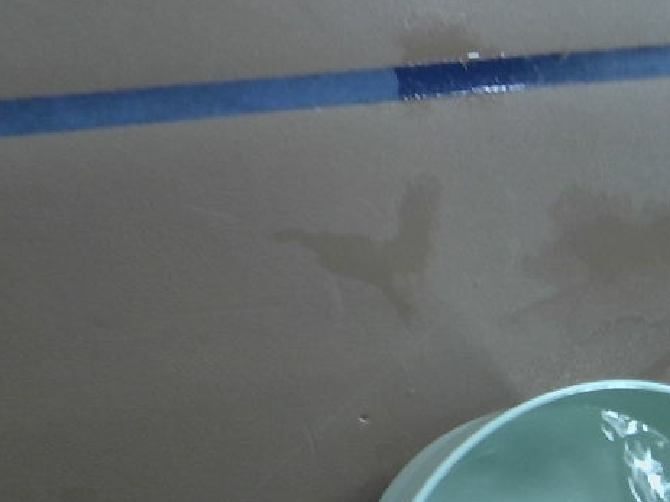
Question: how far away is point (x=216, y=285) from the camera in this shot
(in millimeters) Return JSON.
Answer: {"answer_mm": 178}

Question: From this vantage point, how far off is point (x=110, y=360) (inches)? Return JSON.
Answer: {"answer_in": 6.8}

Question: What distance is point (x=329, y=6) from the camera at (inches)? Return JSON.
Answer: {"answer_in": 7.5}

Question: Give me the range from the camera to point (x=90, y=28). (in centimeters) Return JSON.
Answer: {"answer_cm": 17.5}

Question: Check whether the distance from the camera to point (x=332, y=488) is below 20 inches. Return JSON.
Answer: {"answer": true}

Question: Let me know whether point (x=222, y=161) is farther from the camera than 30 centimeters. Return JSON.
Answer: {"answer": false}

